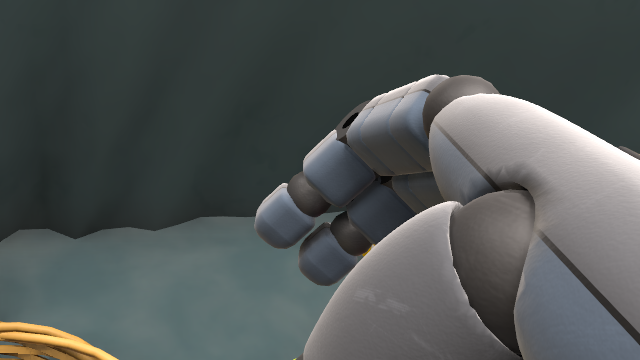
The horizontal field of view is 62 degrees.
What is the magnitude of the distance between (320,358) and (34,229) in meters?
0.35

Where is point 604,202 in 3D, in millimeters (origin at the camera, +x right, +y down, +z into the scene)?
(33, 3, 62)

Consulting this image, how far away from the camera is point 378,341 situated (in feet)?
0.24

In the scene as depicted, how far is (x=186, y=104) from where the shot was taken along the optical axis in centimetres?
35.2

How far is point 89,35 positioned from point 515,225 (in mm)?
298

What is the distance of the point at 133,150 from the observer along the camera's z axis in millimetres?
354

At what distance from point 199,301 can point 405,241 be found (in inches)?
11.41

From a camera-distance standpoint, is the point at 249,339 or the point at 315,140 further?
the point at 315,140

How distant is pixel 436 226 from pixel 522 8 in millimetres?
375

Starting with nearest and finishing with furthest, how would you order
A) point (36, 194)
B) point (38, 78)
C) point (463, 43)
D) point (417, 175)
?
point (417, 175)
point (38, 78)
point (36, 194)
point (463, 43)

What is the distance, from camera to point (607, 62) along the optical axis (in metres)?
0.46

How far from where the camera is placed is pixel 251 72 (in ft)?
1.16

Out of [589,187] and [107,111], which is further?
[107,111]

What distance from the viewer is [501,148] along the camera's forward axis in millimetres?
83

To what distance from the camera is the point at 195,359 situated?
0.31 metres

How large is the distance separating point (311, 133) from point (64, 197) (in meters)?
0.18

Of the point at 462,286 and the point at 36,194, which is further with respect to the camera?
the point at 36,194

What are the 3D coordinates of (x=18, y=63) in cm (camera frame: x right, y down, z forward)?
(-16.6, -6.4, 29.5)

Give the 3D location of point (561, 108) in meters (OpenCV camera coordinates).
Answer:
(0.215, -0.064, 0.476)

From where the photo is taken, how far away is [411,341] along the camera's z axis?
72 millimetres

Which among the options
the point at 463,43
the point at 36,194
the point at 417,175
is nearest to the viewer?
the point at 417,175

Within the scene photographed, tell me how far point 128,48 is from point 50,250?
148 mm

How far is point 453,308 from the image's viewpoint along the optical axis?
69mm
